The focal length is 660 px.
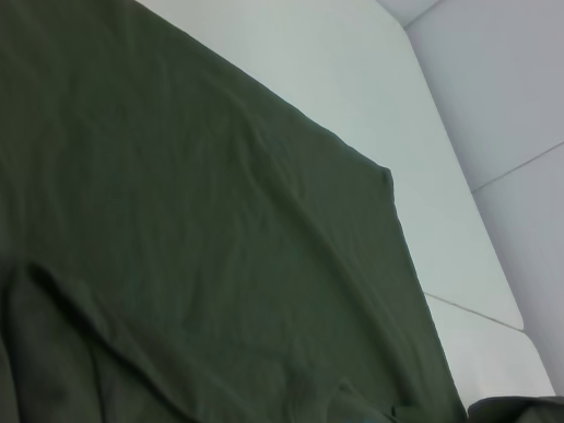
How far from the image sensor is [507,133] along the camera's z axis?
1.030 metres

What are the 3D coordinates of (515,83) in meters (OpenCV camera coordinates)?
(0.351, -0.193, 1.038)

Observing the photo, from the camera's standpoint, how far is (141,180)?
1.383ft

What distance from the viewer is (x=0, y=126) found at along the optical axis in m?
0.351

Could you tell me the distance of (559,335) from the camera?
91.3cm

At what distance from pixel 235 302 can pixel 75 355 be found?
0.141 metres

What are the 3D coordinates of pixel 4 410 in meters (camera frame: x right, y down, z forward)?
(-0.116, 0.083, 0.274)

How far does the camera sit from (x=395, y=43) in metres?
1.087

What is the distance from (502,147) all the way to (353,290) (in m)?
0.565

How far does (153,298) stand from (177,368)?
0.043 meters

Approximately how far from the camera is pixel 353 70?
865 millimetres

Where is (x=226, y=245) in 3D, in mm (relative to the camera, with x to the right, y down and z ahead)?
(-38, 24, 458)

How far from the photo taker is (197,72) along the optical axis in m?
0.534

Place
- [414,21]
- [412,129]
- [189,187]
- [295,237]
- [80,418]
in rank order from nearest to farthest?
[80,418] → [189,187] → [295,237] → [412,129] → [414,21]

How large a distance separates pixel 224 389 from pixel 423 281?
1.230ft

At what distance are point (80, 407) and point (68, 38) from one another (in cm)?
24.5

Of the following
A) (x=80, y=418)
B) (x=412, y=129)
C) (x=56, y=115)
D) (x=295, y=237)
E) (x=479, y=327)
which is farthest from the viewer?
(x=412, y=129)

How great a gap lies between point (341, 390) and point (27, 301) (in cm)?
25.4

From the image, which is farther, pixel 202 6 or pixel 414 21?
pixel 414 21

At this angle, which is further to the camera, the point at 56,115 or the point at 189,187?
the point at 189,187

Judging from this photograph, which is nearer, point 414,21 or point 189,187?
point 189,187

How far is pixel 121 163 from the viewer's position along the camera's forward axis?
414 millimetres

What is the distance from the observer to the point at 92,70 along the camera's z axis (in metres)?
0.433
